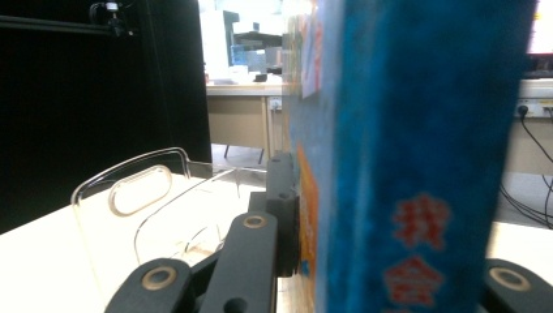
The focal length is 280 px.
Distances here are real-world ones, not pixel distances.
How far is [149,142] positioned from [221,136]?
1.572 feet

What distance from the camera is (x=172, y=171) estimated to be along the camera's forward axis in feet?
1.150

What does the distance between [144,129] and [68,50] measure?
48.6 centimetres

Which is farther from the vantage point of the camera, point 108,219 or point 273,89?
point 273,89

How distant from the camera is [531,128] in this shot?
1.229m

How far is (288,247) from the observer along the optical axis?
0.312 feet

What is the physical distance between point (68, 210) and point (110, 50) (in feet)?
3.616

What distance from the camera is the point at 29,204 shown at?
109.6 centimetres

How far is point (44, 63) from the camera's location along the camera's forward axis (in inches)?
43.95

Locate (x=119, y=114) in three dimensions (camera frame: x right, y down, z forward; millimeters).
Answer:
(-781, -211, 1407)

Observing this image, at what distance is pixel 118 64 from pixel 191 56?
353 mm

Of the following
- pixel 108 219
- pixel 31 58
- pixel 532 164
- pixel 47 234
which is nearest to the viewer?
pixel 108 219

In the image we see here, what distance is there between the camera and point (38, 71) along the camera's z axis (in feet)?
3.599

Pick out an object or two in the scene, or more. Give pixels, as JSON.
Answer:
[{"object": "book", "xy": [418, 157]}, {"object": "rack", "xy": [140, 215]}]

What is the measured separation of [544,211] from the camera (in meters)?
1.563

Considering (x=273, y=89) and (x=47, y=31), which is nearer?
(x=47, y=31)

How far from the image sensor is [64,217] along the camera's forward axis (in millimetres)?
501

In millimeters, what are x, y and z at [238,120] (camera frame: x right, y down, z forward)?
(-244, -230, 1821)
